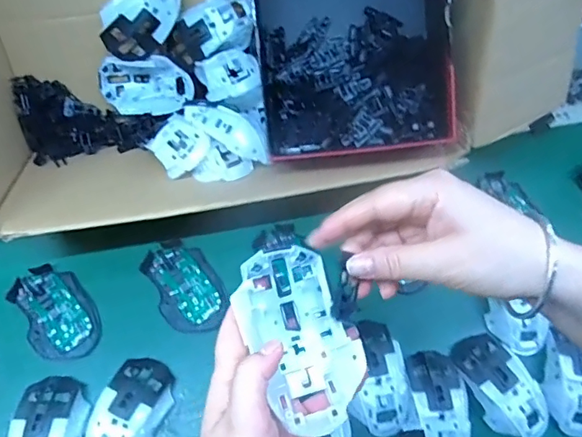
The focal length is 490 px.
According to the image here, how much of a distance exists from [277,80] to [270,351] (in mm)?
334

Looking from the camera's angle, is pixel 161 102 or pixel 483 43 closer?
pixel 483 43

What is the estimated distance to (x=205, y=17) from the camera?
0.566m

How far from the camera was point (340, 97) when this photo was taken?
539 mm

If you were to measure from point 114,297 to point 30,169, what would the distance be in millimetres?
182

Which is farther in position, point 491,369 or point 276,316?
point 491,369

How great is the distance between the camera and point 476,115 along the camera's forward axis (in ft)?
1.671

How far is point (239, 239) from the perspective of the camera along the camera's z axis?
23.58 inches

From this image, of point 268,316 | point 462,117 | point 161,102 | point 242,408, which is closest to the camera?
point 242,408

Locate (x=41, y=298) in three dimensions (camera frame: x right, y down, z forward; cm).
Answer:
(-28.4, 9.1, 55.7)

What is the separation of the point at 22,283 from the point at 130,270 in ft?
0.395

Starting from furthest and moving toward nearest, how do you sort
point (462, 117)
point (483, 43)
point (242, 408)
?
point (462, 117) → point (483, 43) → point (242, 408)

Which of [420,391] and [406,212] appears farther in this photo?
[420,391]

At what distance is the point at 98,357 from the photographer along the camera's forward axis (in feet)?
1.787

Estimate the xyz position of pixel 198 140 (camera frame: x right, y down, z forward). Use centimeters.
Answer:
(-10.0, -8.4, 52.9)

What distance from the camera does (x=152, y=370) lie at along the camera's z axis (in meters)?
0.531

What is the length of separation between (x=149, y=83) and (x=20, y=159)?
0.577ft

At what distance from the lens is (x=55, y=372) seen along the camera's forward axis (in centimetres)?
52.9

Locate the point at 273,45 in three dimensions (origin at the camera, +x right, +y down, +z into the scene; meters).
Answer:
(-0.019, -0.190, 0.539)

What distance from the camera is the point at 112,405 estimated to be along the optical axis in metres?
0.490

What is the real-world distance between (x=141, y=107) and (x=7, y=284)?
0.260 meters

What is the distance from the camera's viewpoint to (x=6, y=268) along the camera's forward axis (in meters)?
0.564

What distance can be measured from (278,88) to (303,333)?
0.943 feet
